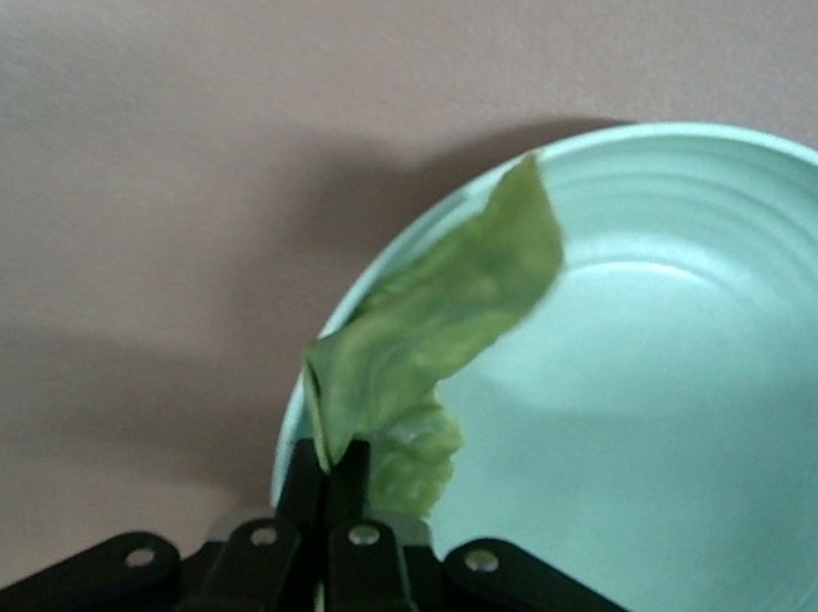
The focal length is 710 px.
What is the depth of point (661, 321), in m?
0.20
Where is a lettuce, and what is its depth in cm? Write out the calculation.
Location: (435, 338)
Endpoints: (365, 441), (514, 165)
Span in the image = √((514 - 365)² + (441 - 165)²) = 314 px
Actual span ≈ 7.1 cm
Depth = focal length · actual span / span in the image = 710 · 7.1 / 314 = 16.1 cm
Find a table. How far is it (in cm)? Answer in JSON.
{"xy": [151, 61], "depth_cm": 17.5}
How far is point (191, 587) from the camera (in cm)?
11.1
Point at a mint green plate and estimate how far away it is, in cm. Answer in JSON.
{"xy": [740, 446], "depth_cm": 20.3}
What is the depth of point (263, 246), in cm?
18.5
